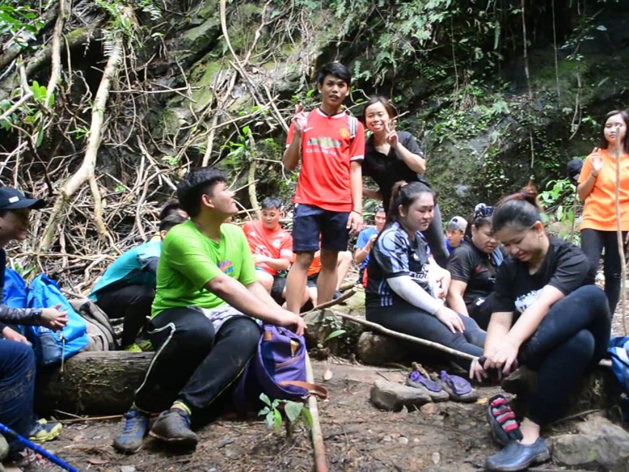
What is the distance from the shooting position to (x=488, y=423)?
334cm

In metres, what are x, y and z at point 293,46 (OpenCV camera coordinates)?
(-0.33, -3.05, 10.32)

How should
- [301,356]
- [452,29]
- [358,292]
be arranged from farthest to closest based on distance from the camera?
[452,29], [358,292], [301,356]

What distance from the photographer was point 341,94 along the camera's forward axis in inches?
177

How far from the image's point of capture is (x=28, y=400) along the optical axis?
3.26 metres

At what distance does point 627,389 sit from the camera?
3222 mm

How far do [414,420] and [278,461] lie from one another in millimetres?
824

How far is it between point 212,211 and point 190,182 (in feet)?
0.66

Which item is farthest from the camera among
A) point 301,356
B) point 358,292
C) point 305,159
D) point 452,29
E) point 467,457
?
point 452,29

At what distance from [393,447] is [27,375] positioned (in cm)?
186

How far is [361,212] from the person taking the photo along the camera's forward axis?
15.1ft

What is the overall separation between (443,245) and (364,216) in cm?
394

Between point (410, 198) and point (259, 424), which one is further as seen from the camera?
point (410, 198)

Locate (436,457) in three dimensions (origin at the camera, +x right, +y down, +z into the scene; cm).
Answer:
(59, 107, 309)

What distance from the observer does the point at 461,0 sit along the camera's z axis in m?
9.34

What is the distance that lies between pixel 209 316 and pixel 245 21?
8120mm

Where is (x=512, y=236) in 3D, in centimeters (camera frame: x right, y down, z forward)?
(96, 0, 310)

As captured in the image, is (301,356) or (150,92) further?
(150,92)

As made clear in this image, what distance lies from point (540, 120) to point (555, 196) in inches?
47.6

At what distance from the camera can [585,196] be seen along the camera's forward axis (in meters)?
4.97

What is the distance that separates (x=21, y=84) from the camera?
27.0 feet

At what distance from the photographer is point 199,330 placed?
135 inches

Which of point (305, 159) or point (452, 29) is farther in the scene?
point (452, 29)
